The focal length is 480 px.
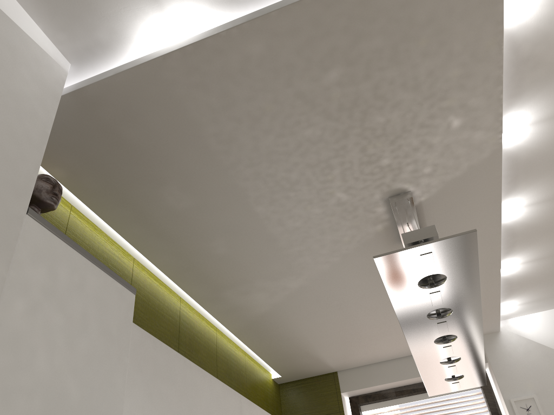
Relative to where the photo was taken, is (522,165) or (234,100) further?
(522,165)

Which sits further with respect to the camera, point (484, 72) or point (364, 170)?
point (364, 170)

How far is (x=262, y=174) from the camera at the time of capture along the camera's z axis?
7.18ft

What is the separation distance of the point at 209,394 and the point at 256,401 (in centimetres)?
160

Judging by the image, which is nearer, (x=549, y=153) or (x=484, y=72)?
(x=484, y=72)

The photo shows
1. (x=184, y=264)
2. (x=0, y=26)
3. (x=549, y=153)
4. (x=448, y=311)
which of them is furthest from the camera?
(x=184, y=264)

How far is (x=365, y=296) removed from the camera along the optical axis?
10.5 feet

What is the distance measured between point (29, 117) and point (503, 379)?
3.73m

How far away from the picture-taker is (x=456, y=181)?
2.36 m

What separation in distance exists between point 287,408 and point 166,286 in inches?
79.6

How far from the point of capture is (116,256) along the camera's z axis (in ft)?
8.25

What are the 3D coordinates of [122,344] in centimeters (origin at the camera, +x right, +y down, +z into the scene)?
(-50, 45, 157)

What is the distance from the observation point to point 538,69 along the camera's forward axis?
197 centimetres

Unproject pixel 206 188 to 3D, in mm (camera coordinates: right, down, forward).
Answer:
(-325, -87, 2227)

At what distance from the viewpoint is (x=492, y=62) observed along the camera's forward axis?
1818mm

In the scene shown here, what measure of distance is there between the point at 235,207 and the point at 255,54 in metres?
0.86

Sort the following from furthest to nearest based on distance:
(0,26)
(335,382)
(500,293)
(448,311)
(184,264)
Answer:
(335,382) → (500,293) → (184,264) → (448,311) → (0,26)

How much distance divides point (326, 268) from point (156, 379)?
4.18ft

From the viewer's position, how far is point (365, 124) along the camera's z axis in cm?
200

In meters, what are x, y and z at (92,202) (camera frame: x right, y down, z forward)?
(-0.86, -0.02, 2.23)

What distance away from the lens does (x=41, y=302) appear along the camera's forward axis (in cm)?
128

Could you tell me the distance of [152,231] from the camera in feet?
8.01

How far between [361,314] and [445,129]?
5.75 ft
